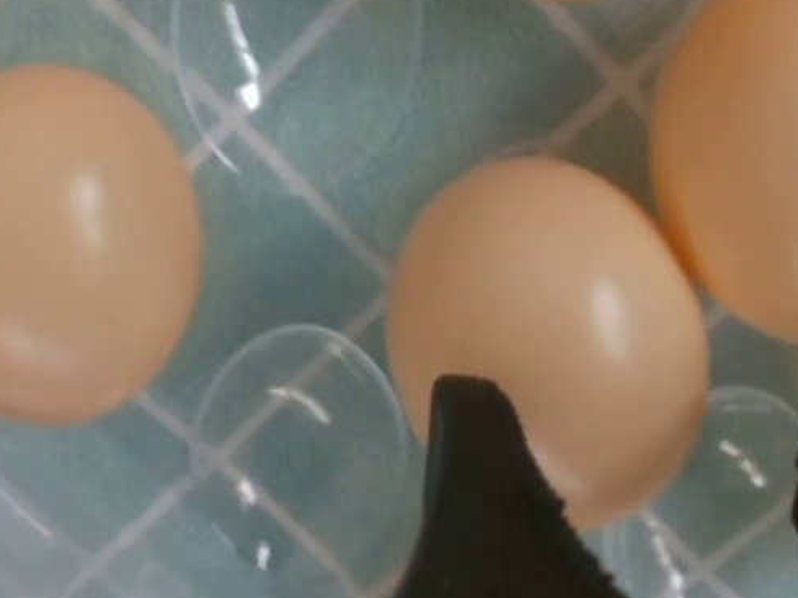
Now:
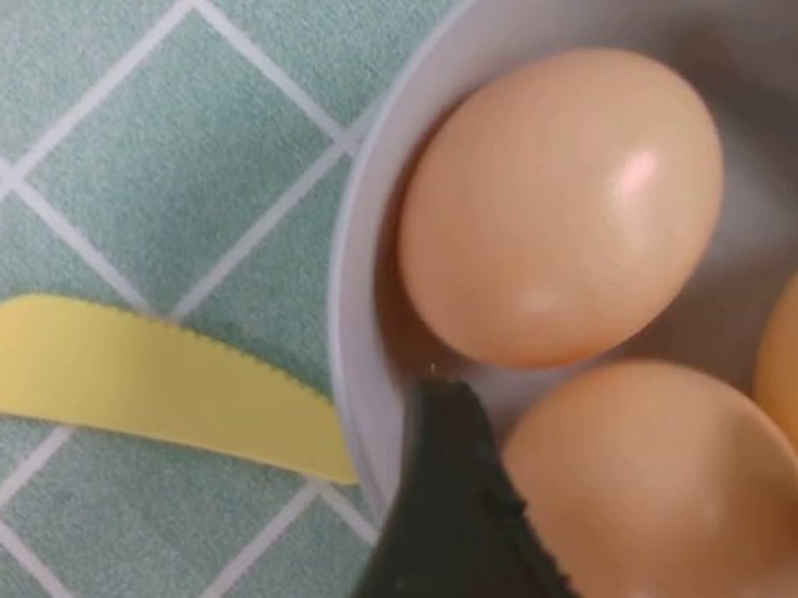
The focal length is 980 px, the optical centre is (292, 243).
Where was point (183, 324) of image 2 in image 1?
out of view
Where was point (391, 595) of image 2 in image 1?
on the gripper
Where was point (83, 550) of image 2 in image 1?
out of view
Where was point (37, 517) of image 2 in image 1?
out of view
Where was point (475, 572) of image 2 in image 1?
on the gripper
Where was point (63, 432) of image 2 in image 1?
out of view
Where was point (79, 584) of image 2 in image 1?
out of view
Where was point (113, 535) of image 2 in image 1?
out of view
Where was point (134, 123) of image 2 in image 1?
out of view
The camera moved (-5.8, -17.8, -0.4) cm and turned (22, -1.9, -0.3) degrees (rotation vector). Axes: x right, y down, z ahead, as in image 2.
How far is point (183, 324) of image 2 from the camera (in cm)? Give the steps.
Match in image 1: out of view, so can't triangulate
Depth by eye ≈ 18.6 cm
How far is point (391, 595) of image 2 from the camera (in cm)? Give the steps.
Match in image 1: it moves with the camera, so can't triangulate
Depth by eye ≈ 6.7 cm
